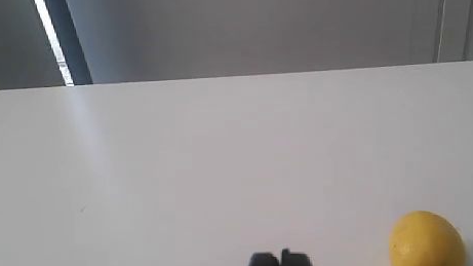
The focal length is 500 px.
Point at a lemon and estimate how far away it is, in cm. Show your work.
Pixel: (428, 250)
Edges: (390, 252), (465, 252)
Size in the image = 465 - 390 = 75 px
Actual size: about 5.3 cm
Depth = focal length * actual size / size in the image = 500 * 5.3 / 75 = 35.3 cm
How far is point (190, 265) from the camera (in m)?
0.438
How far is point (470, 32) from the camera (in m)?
0.985
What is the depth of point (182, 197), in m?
0.521
